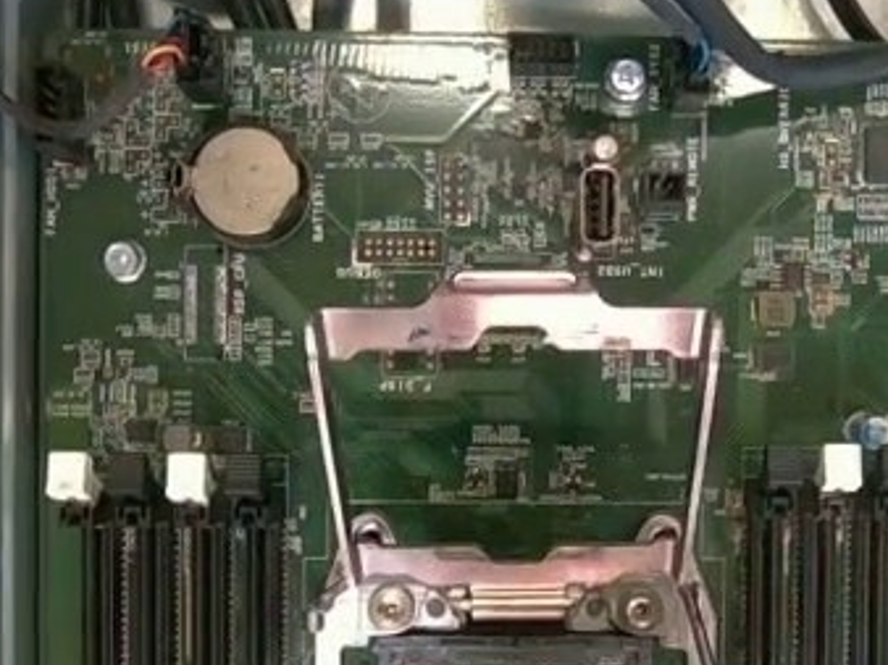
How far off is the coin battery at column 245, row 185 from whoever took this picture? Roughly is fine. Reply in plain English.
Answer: From the viewpoint of this photo, the coin battery at column 245, row 185 is 19cm away.
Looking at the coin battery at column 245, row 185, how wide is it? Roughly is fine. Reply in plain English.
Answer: A gripper closing on the coin battery at column 245, row 185 needs an opening of about 2cm.
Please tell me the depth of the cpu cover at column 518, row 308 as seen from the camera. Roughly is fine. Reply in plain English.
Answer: The image puts the cpu cover at column 518, row 308 at a depth of 20cm.
